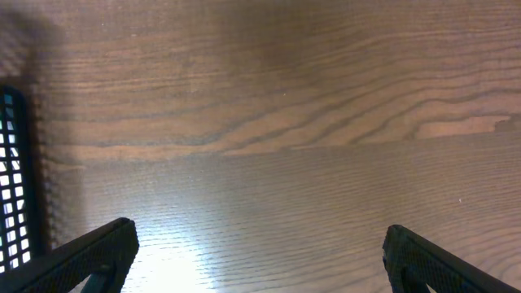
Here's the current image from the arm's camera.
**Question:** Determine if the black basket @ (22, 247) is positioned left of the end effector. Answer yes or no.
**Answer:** Yes

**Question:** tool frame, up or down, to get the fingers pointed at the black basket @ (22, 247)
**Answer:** Down

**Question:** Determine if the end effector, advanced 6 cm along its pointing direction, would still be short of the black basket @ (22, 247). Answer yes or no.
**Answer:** Yes

